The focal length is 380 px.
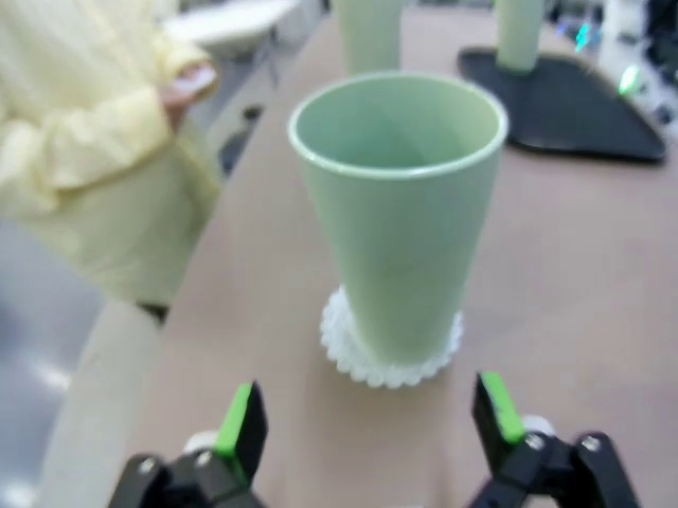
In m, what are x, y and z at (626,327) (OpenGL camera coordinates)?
(0.217, -0.051, -0.233)

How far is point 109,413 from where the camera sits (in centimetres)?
109.5

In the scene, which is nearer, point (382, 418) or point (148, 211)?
point (382, 418)

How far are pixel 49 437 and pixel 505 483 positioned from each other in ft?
5.176

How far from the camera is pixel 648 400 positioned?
193 millimetres

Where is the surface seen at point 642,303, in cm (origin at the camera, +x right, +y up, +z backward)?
(24.4, -3.4, -24.2)

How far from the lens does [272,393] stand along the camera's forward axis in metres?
0.245

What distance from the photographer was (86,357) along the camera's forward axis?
4.106ft

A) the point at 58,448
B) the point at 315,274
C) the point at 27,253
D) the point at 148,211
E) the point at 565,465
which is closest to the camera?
the point at 565,465

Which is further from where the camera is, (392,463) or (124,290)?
(124,290)

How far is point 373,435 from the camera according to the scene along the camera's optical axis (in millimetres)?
218

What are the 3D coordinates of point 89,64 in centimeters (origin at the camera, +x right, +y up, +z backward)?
(-34.0, 26.8, -40.0)

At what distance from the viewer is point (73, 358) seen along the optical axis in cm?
125.4

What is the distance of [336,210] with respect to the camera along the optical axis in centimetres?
14.3

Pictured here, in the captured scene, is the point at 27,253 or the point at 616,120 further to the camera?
the point at 27,253

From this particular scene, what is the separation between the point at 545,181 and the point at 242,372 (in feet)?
1.079

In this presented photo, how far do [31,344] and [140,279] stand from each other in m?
1.295

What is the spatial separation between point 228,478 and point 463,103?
169 millimetres

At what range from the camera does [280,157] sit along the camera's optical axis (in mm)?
424

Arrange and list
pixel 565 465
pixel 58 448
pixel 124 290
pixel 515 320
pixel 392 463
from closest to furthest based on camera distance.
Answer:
pixel 565 465 → pixel 392 463 → pixel 515 320 → pixel 124 290 → pixel 58 448

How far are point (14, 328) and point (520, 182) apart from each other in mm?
2080

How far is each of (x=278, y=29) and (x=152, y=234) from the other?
3683 mm

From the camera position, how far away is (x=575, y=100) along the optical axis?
45.4 centimetres
